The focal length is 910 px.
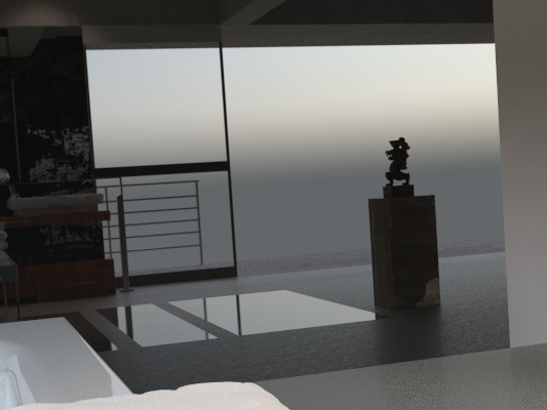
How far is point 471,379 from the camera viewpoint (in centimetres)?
358

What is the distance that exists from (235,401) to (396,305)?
10.9ft

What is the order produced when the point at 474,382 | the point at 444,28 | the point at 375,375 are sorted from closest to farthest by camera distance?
the point at 474,382 < the point at 375,375 < the point at 444,28

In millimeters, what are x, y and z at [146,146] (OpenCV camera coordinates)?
(-509, -235, 3645)

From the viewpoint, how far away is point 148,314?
143 inches

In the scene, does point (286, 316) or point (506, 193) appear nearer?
point (286, 316)

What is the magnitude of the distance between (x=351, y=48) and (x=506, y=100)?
791 mm

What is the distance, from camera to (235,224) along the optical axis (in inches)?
148

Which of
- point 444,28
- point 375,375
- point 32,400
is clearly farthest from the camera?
point 444,28

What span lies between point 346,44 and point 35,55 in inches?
51.2

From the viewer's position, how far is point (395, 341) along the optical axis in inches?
157

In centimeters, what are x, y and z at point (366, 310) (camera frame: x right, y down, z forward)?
(41, 46, 395)

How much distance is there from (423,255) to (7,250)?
1.78 m

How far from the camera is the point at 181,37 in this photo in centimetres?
369

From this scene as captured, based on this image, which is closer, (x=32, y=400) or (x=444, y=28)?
(x=32, y=400)

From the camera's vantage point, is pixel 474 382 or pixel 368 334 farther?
pixel 368 334

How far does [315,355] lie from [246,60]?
1275 mm

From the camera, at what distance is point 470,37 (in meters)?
4.12

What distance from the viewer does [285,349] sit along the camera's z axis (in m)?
3.83

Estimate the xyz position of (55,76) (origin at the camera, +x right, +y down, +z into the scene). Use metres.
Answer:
(-0.84, -0.50, 3.53)

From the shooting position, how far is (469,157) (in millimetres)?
4116

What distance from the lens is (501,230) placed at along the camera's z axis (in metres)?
4.17

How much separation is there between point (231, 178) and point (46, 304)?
0.90 m
